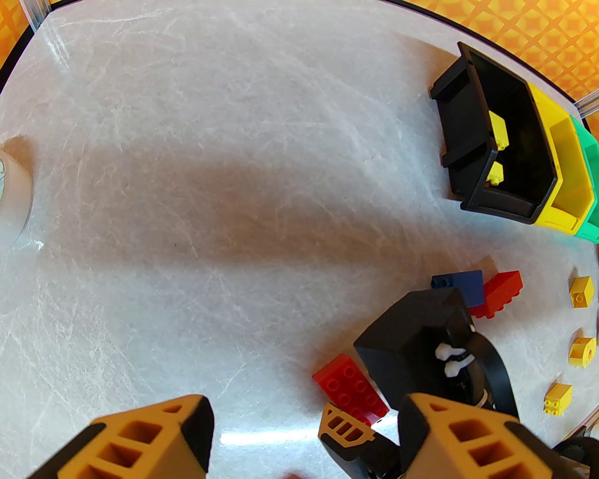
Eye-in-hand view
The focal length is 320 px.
### If the hand keeps moving straight where it points, how far until the fingertips are level with the red oblong brick (millimeters)? No need to be exact.
84

### Right or left: which way to slide the gripper toward the red oblong brick?
right

